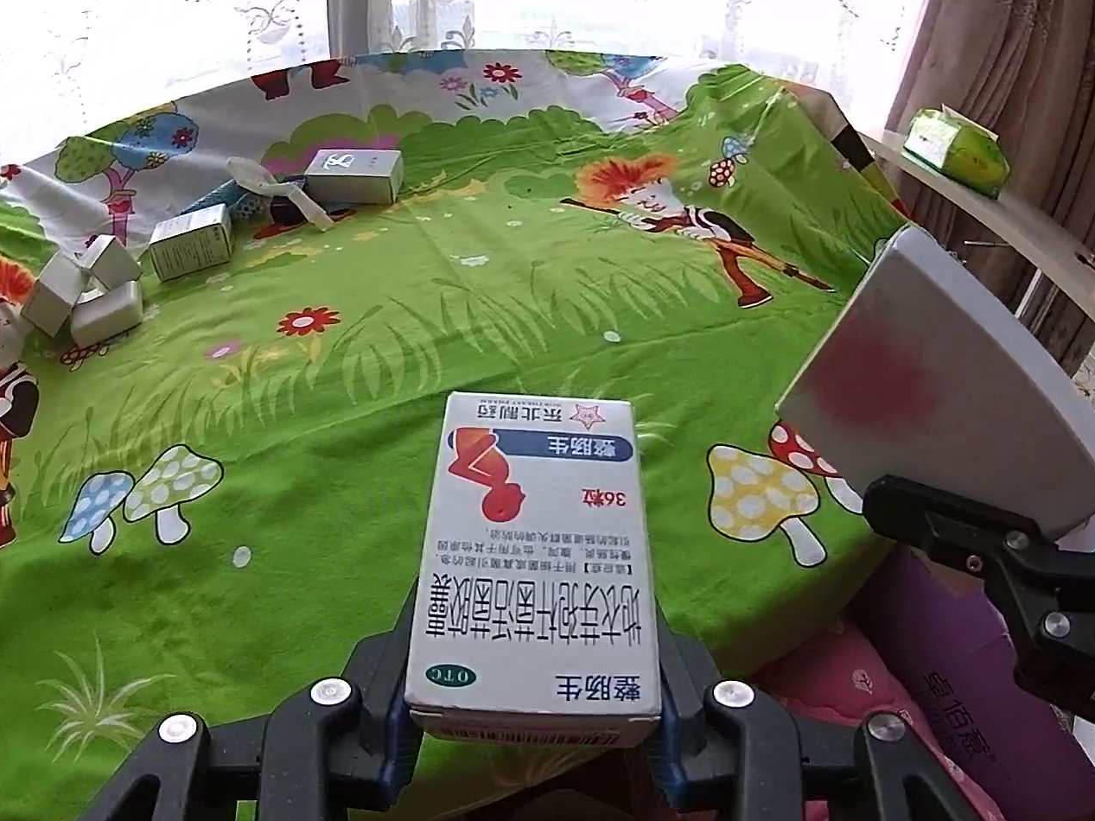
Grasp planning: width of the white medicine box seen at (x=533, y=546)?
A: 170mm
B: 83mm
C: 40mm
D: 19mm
C
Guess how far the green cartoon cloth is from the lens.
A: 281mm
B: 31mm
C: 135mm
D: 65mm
A
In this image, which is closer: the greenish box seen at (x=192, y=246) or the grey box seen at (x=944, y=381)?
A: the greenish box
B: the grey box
B
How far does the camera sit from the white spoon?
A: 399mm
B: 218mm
A
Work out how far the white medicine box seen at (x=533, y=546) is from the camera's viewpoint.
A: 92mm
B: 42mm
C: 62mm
A
